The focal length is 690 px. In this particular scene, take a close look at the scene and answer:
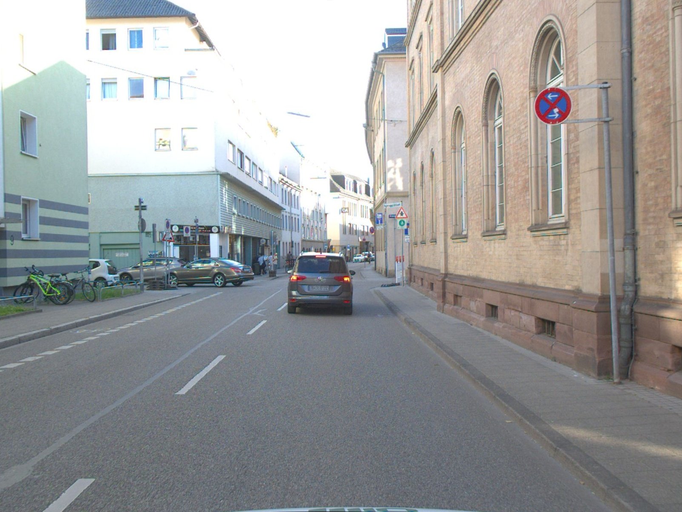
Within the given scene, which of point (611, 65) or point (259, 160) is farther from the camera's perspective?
point (259, 160)

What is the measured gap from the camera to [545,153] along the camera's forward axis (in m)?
10.6

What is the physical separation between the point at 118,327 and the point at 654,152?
12220 mm

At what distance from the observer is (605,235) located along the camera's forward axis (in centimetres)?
816

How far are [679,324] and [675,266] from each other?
0.61 meters

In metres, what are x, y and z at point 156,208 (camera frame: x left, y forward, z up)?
(11.36, 42.17, 2.81)

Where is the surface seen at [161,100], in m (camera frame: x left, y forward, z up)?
(11.07, 42.19, 9.13)

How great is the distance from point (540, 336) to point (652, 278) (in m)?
2.71

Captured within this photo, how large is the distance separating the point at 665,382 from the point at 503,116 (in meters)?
6.85

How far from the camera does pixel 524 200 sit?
37.0 ft

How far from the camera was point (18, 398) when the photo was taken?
24.5 ft

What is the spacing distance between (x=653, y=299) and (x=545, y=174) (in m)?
3.35

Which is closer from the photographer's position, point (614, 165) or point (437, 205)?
point (614, 165)

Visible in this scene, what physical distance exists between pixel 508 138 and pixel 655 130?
451 cm

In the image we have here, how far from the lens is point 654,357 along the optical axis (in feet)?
25.1

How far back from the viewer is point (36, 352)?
38.3 ft

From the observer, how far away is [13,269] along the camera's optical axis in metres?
21.8

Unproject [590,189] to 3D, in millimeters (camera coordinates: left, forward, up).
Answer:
(-3118, 8665, 791)

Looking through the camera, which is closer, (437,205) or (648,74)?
(648,74)

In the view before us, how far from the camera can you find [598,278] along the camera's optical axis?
829 cm

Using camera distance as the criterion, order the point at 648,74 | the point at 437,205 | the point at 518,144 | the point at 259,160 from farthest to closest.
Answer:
the point at 259,160 > the point at 437,205 > the point at 518,144 > the point at 648,74

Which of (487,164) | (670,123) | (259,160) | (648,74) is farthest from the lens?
(259,160)

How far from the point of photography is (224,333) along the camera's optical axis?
44.1ft
